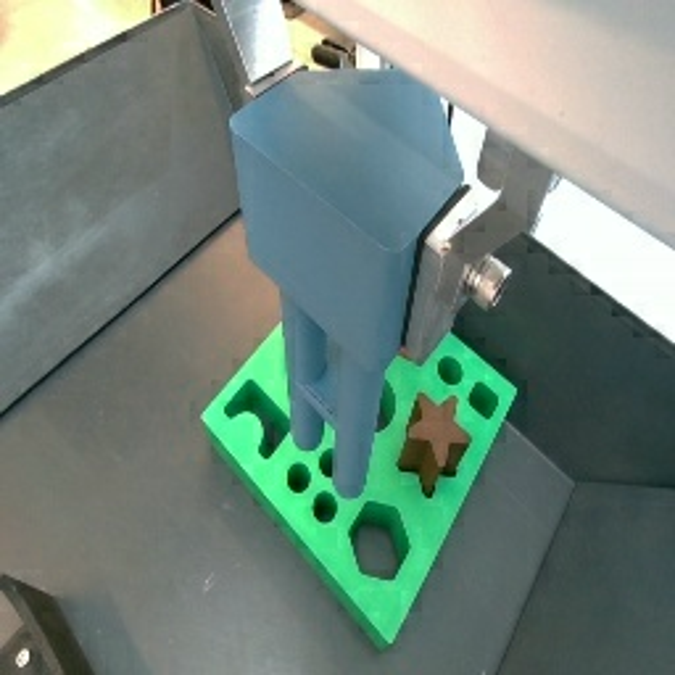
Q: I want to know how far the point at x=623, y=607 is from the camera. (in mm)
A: 332 millimeters
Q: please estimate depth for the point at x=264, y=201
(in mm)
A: 133 millimeters
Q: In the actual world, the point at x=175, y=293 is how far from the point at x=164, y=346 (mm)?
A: 61 millimeters
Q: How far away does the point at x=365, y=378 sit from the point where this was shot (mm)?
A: 159 millimeters
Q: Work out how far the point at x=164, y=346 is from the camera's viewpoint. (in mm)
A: 492 millimeters
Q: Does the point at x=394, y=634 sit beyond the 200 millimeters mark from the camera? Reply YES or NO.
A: YES
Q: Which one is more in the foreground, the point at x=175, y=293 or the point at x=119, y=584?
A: the point at x=119, y=584
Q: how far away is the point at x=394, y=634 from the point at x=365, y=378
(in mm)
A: 239 millimeters
